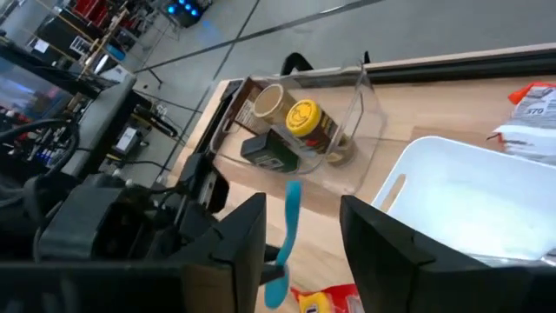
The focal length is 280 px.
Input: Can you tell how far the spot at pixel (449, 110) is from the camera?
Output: roughly 358mm
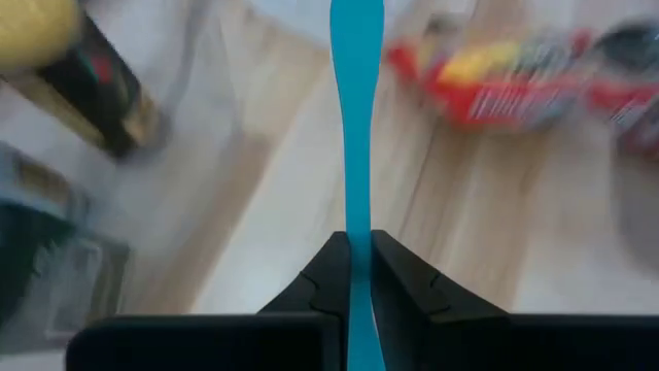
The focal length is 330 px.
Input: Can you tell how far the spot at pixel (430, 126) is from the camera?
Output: roughly 241mm
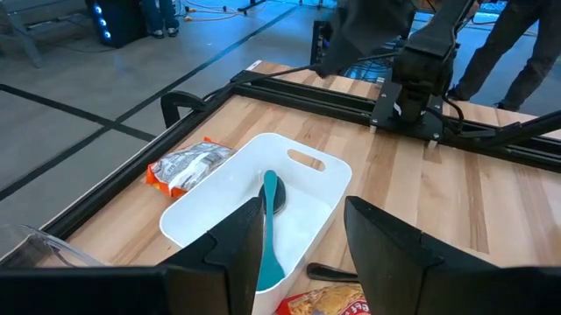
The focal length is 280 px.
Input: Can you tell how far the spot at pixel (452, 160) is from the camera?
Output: roughly 480mm
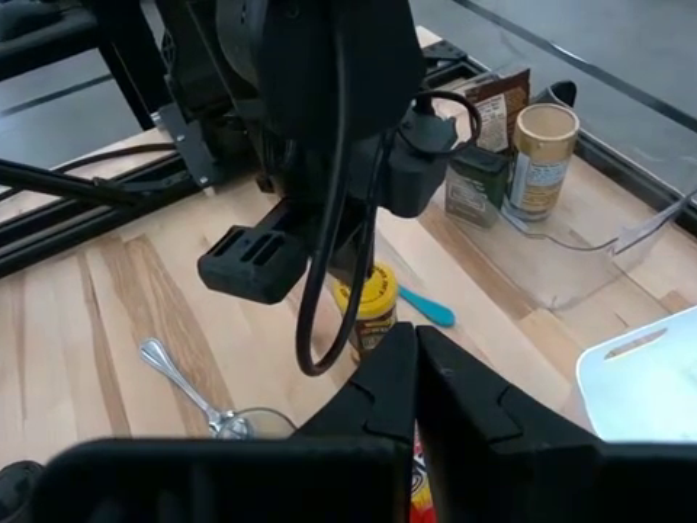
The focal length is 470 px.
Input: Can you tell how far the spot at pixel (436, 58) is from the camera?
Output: roughly 720mm
